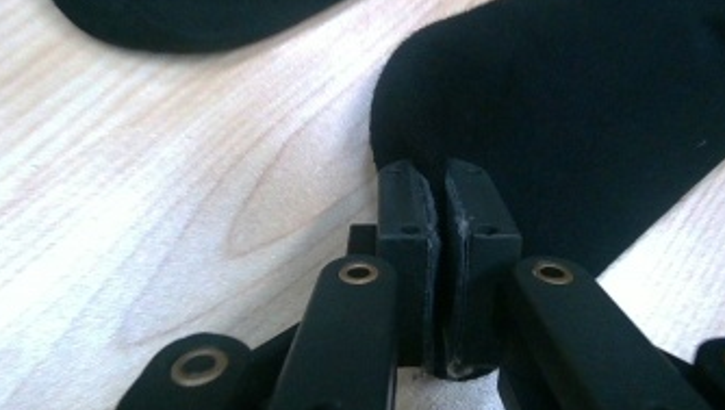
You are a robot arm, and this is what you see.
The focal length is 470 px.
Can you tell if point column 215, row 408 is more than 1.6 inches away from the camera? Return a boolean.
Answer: True
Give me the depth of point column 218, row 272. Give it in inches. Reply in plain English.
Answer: Around 4.4 inches.
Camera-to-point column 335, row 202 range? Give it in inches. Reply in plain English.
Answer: Depth: 4.7 inches.
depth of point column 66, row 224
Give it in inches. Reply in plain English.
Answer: I'd estimate 4.4 inches.
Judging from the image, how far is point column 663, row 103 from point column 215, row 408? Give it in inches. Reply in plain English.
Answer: It comes to 5.3 inches.
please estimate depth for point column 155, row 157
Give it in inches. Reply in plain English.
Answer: 4.7 inches or so.
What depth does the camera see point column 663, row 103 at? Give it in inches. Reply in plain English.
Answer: 5.0 inches or so.
